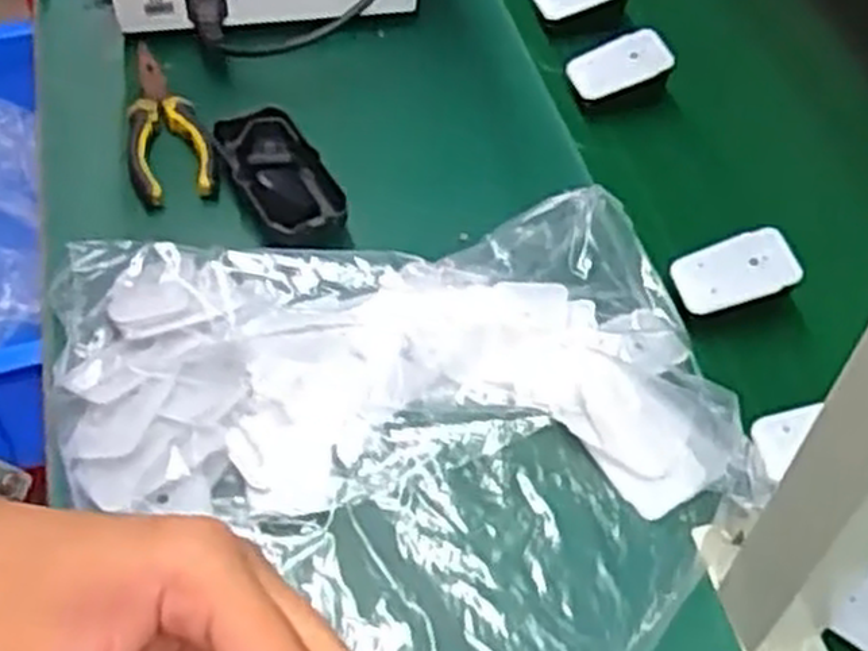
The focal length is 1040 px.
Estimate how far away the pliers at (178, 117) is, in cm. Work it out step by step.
Edge pixels: (135, 51), (163, 208)
True span across the line of sight ≈ 10.5 cm
Span in the image = √((163 - 135)² + (208 - 51)²) = 159 px
Depth = focal length × true span / span in the image = 1040 × 10.5 / 159 = 68.7 cm
